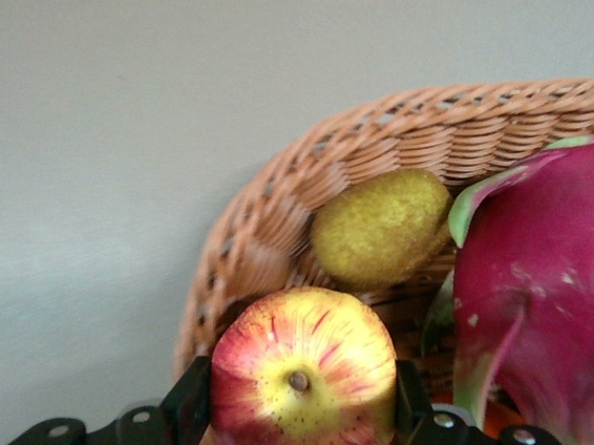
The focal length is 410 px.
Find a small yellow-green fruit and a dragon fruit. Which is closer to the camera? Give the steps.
Small yellow-green fruit: at (380, 226), depth ≈ 16.8 cm
Dragon fruit: at (561, 287), depth ≈ 14.3 cm
Depths: 14.3 < 16.8
Answer: dragon fruit
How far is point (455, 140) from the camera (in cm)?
18.7
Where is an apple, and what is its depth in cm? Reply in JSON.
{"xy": [302, 382], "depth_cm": 13.1}
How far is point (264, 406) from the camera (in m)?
0.131
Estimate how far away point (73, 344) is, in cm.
22.4
